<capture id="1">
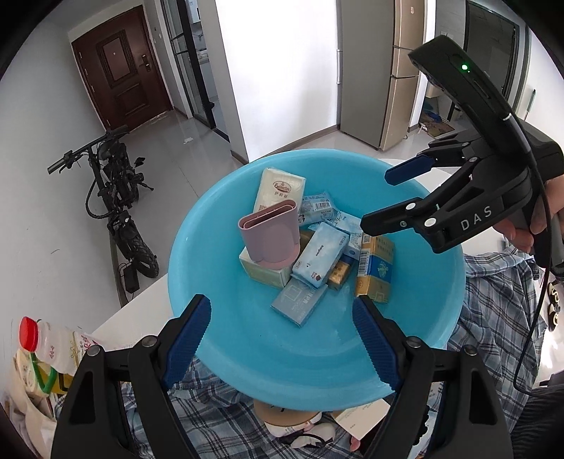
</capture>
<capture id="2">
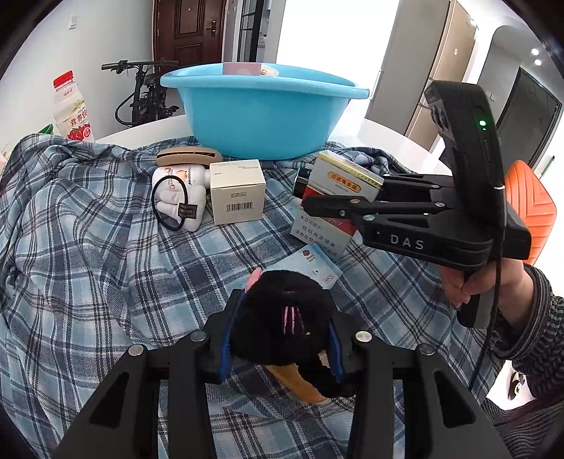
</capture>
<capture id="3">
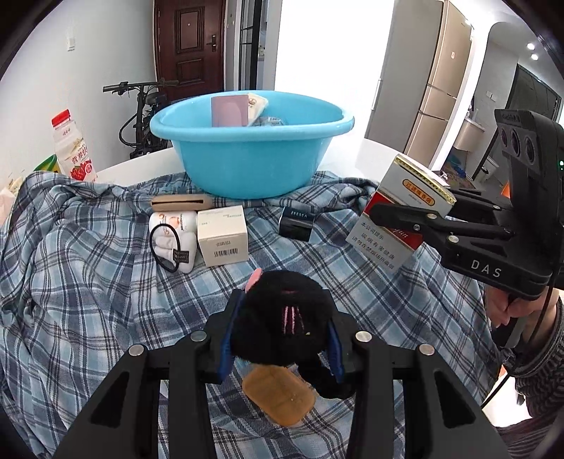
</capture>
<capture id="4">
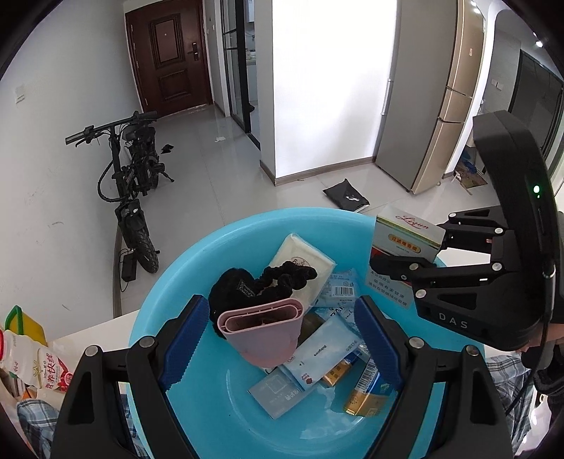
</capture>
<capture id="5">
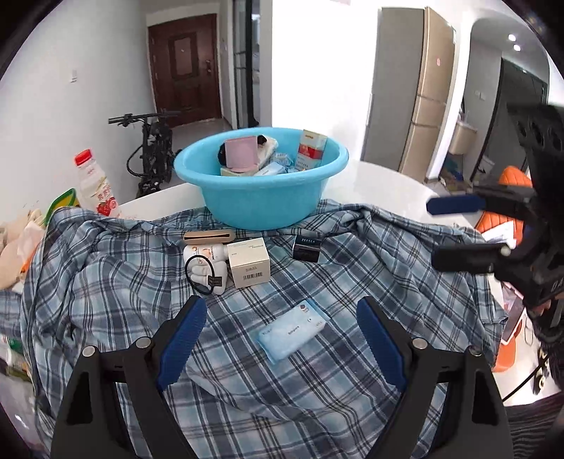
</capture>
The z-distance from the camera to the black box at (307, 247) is 31.4 cm.
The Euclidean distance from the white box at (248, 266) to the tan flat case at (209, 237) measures 7.4 cm.
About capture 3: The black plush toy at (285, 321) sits 8.5 cm from the camera.
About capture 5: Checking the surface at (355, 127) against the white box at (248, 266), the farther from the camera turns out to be the surface at (355, 127).
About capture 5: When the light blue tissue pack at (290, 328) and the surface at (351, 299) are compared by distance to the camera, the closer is the light blue tissue pack at (290, 328).
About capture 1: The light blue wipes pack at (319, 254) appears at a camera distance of 25.9 cm.
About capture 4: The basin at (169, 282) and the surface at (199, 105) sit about 390.6 cm from each other.
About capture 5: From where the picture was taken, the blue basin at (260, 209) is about 30.7 cm away.
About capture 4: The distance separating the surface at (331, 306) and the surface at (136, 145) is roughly 152.2 cm.
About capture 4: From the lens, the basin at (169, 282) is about 17.0 cm away.
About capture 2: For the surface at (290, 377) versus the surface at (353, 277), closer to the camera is the surface at (290, 377).
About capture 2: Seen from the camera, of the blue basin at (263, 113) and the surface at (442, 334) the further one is the blue basin at (263, 113).
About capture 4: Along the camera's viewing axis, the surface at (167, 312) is 15.9 cm out.
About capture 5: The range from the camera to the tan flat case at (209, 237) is 28.9 cm.
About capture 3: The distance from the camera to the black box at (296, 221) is 25.5 cm.
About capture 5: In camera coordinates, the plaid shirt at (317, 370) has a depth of 21.7 cm.
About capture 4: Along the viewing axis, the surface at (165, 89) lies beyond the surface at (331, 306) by 229.2 cm.
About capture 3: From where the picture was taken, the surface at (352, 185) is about 29.6 cm away.
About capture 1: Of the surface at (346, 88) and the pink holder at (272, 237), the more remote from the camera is the surface at (346, 88).
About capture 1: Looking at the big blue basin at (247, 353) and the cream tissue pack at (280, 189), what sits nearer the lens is the big blue basin.
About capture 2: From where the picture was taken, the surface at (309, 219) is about 19.3 cm away.
